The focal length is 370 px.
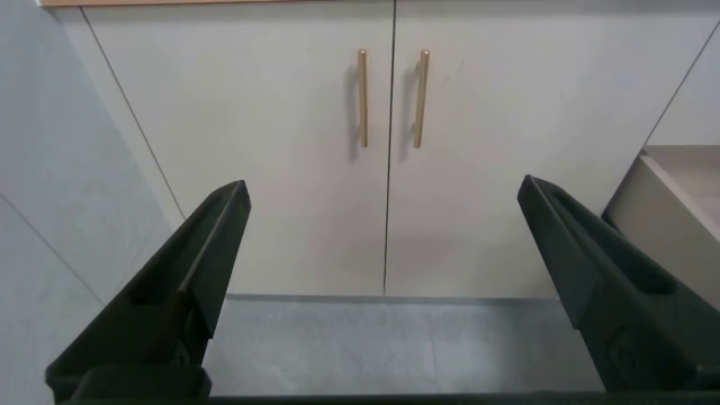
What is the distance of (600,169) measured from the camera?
1.915 feet

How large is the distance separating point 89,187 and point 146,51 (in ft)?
0.699

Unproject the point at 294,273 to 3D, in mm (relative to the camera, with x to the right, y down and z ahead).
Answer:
(-137, 145, 816)

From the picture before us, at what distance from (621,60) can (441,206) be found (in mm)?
336

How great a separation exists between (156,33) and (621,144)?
2.267ft

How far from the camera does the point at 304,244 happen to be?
74.6 cm

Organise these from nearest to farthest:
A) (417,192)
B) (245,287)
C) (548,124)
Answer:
(548,124) < (417,192) < (245,287)

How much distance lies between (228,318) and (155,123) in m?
0.569

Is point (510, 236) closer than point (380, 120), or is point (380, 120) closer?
point (380, 120)

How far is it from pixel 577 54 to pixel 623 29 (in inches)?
2.17

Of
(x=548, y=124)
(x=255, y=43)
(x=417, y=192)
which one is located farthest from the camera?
(x=417, y=192)

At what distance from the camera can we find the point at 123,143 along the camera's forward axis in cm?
58.1

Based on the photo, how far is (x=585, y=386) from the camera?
795 mm

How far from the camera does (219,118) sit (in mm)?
549

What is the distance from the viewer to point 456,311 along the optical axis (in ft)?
3.090

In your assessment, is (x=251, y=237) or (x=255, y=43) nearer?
(x=255, y=43)

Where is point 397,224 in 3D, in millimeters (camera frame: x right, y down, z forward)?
(82, 28, 696)

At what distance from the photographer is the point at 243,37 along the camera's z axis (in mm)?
464

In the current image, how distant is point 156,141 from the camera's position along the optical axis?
22.90 inches

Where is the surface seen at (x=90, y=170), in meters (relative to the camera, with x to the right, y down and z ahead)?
(-0.383, -0.058, 0.518)

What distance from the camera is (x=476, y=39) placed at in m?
0.454

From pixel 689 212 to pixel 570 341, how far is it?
517 millimetres

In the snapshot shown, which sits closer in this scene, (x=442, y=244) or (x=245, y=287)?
(x=442, y=244)
